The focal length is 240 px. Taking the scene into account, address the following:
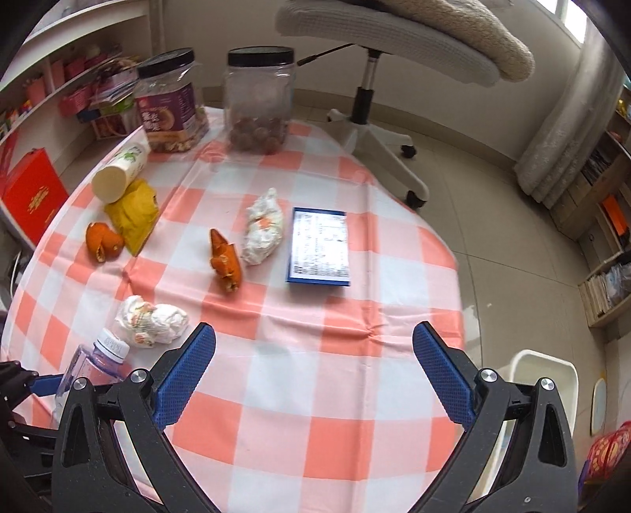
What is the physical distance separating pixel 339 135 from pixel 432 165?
0.480 metres

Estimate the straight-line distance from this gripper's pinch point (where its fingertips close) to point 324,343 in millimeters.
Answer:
81

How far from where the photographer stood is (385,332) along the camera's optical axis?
21.1cm

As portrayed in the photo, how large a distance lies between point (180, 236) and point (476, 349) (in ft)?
2.131

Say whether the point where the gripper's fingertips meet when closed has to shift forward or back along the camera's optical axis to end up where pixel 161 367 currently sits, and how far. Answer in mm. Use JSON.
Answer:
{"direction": "back", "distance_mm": 60}

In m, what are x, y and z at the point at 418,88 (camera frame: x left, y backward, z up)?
(-0.487, -0.873, 0.802)

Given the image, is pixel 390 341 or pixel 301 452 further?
pixel 390 341

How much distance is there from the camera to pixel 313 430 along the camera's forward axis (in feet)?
0.521

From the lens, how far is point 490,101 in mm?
784

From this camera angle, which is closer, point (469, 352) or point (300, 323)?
point (300, 323)

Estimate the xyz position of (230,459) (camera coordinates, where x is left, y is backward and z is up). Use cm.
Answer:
(6.7, -13.4, -16.0)

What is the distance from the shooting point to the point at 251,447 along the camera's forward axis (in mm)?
144

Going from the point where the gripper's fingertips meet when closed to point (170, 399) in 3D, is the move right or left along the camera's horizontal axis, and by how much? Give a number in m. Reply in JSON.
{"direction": "left", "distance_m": 0.051}

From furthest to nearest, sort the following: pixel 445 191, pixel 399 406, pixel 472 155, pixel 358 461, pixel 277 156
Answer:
pixel 472 155 → pixel 445 191 → pixel 277 156 → pixel 399 406 → pixel 358 461

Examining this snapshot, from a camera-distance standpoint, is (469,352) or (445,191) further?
(445,191)

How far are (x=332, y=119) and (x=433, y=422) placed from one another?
38.27 inches

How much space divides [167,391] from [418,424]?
0.203 meters

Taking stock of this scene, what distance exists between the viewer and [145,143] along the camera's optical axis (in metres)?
0.340

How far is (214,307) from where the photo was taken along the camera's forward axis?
205 millimetres

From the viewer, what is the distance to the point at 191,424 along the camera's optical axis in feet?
0.477

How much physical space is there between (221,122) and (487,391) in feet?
1.651

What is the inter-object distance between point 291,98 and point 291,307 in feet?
0.939

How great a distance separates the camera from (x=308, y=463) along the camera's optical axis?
0.141 meters

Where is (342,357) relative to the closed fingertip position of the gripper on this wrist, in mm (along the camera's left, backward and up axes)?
(-22, -66, -49)

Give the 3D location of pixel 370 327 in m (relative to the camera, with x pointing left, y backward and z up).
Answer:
(-0.050, -0.212, -0.063)

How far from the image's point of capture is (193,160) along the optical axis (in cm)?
31.4

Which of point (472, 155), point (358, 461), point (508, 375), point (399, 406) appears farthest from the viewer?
point (472, 155)
